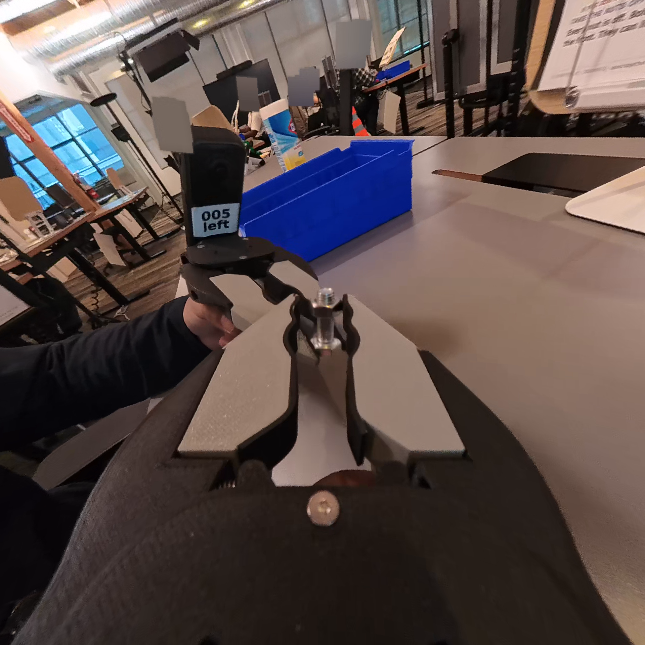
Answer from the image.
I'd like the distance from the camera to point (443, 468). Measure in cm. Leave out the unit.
6.0
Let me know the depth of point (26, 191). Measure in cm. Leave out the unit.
183.6
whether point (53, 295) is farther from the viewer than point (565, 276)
yep
